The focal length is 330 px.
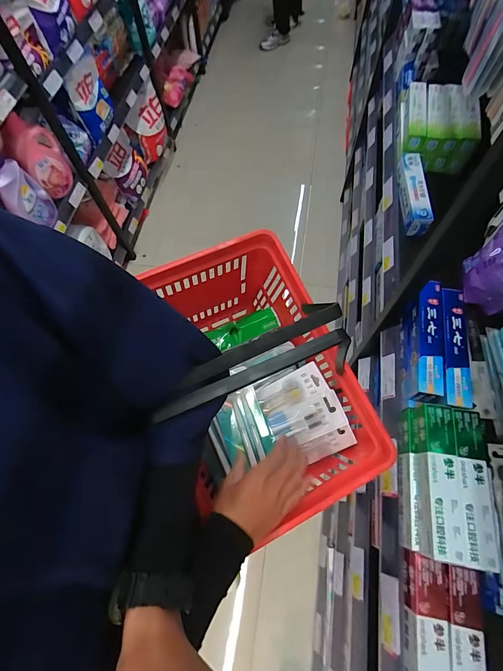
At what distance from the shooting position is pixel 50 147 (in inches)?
46.63

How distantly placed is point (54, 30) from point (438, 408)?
1.56 metres

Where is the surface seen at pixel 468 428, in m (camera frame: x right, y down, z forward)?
(0.353, 0.151, 0.534)

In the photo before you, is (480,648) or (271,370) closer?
(271,370)

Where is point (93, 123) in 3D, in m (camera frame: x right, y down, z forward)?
(-0.652, -0.874, 1.356)

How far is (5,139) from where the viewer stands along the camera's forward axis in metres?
1.06

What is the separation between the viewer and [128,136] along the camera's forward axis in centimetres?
170.5

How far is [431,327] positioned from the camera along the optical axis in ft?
1.98

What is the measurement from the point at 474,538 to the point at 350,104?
2411mm

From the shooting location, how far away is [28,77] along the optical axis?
1.05m

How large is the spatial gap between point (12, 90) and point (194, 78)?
64.52 inches

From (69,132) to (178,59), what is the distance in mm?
1344

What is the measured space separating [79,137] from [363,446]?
150.6 cm

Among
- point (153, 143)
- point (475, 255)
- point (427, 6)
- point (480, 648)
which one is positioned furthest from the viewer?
point (153, 143)

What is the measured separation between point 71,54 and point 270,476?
1.52 m

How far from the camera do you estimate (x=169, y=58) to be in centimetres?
211.0

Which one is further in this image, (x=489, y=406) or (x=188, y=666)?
(x=489, y=406)

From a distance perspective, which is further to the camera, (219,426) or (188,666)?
(219,426)

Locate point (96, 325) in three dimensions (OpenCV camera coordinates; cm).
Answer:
(-11.3, -0.7, 23.9)

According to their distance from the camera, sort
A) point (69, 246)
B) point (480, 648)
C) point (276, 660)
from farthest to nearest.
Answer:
point (276, 660) > point (480, 648) > point (69, 246)

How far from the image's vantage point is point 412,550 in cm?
51.6

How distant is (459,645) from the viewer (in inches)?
18.28

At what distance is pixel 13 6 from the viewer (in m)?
0.94
